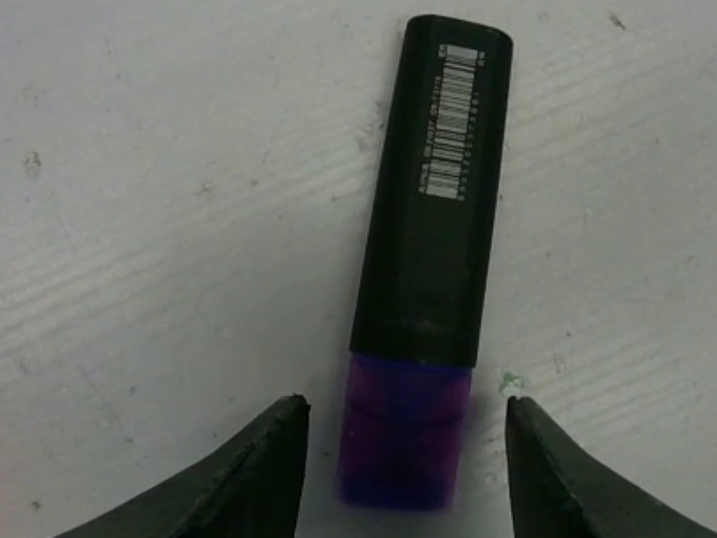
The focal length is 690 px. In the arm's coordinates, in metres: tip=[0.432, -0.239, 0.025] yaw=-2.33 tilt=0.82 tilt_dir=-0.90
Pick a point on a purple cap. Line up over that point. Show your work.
Purple cap: pixel (405, 409)
Going straight down, the gripper lands at: (416, 405)
Error right in the image ≈ -0.003 m
Error up in the image ≈ 0.000 m
Image right, in the arm's axes = (cos(yaw), sin(yaw)) = (cos(-2.33), sin(-2.33)) = (-0.688, -0.725)
Image up, in the arm's axes = (-sin(yaw), cos(yaw)) = (0.725, -0.688)
Move = error right * image right + error up * image up = -0.003 * (-0.688, -0.725) + 0.000 * (0.725, -0.688) = (0.002, 0.002) m
Goal = tip + move = (0.432, -0.239) + (0.002, 0.002) = (0.434, -0.237) m
Length of the move = sqrt(0.002^2 + 0.002^2) = 0.003 m
Lined up before moving (within 0.02 m)? 0.003 < 0.02, so yes
